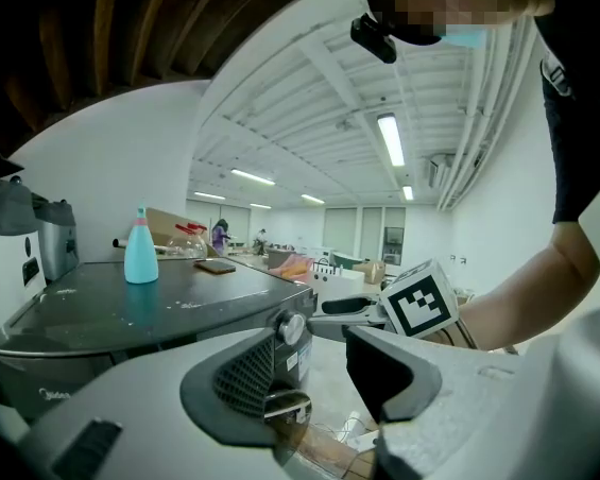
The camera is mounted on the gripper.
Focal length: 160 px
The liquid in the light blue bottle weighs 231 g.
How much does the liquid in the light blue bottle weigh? 231 g
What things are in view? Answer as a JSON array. ["gripper jaws", "dark appliance", "light blue bottle", "spray bottles with red tops", "dark flat object", "white cube with marker", "person's arm", "people in background", "ceiling lights"]
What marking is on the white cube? It has a black and white square marker pattern, like a fiducial tag.
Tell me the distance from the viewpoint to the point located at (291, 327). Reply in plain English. It's about 0.29 metres away.
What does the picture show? A wide-angle view from a gripper shows a dark, glossy-topped appliance with a bottle on it, a person's arm beside a marked cube, and a large white room with other people in the background.
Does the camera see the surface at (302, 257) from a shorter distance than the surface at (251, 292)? No.
